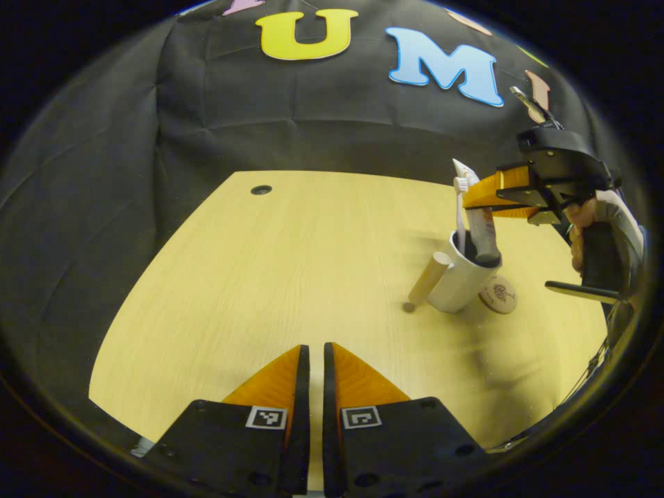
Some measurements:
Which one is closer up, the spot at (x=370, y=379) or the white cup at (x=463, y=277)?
The spot at (x=370, y=379)
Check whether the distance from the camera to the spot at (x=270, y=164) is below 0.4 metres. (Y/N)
N
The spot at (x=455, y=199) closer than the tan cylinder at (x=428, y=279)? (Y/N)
N
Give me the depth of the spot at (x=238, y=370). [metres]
0.205 metres
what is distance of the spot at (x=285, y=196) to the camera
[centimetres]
50.9 centimetres
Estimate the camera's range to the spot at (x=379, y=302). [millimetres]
296 millimetres
